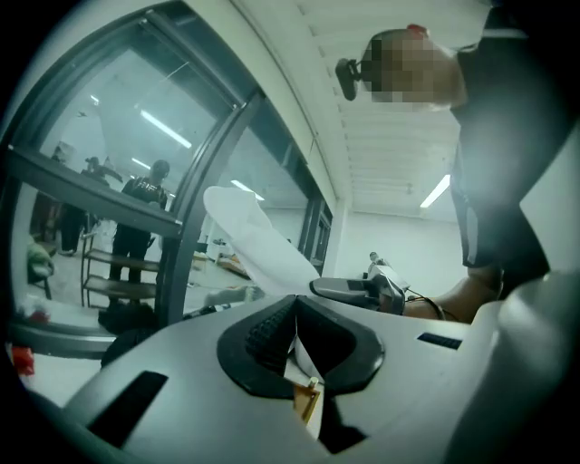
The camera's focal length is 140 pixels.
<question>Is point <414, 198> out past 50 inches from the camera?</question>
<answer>Yes.</answer>
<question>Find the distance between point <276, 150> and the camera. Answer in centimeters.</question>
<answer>It's 133.7 centimeters away.</answer>
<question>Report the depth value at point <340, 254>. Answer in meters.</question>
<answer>2.964 meters or so.</answer>
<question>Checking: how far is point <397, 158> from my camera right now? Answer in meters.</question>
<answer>Close to 1.757 meters.</answer>
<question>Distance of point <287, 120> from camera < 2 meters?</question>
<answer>Yes.</answer>
